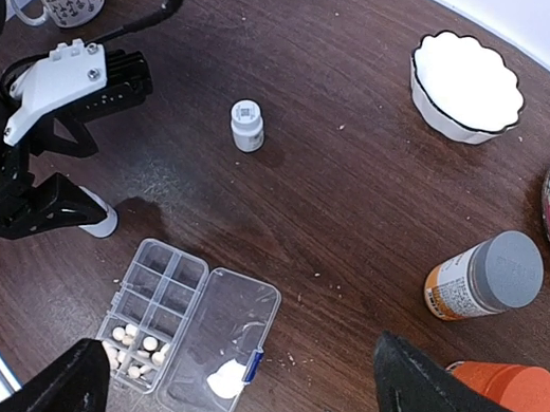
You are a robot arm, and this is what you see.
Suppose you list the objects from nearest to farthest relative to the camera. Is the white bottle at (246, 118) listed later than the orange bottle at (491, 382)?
yes
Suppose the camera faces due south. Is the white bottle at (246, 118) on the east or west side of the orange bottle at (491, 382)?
east
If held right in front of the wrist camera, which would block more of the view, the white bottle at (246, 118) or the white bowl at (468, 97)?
the white bowl
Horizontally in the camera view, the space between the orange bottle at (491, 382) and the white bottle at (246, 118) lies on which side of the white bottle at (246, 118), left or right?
right
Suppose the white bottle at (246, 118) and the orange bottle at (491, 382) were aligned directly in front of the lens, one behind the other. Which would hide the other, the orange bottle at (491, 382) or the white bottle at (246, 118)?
the orange bottle
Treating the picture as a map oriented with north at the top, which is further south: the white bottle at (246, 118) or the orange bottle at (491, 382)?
the orange bottle
